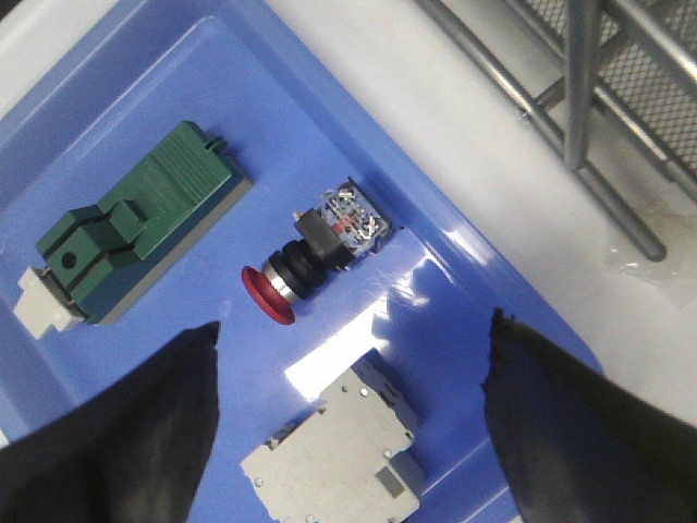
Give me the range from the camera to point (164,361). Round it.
approximately 10 centimetres

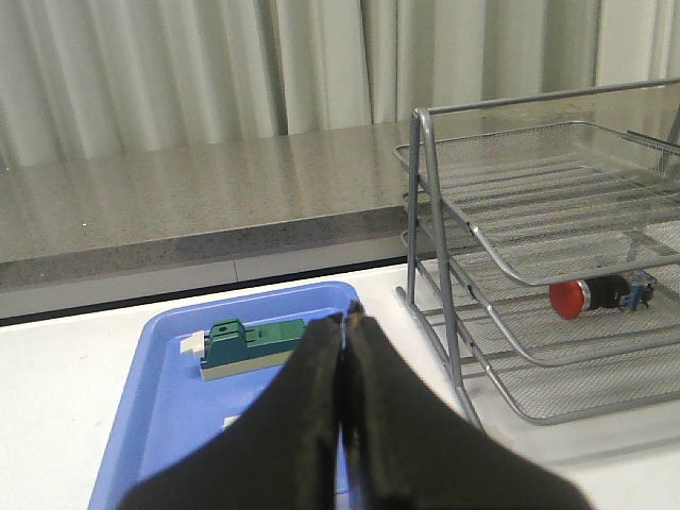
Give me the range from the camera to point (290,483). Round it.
approximately 6 centimetres

